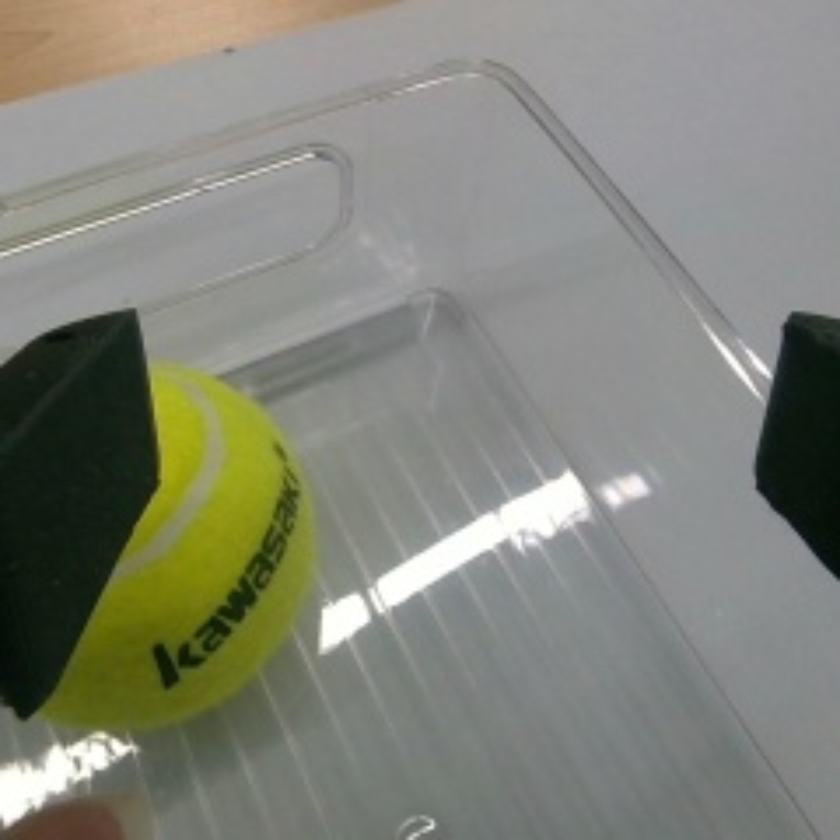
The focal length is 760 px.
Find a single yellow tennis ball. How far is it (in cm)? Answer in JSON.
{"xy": [197, 547], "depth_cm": 11.7}
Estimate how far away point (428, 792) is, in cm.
15.7
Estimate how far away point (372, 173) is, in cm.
24.3
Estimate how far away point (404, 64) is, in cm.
27.0
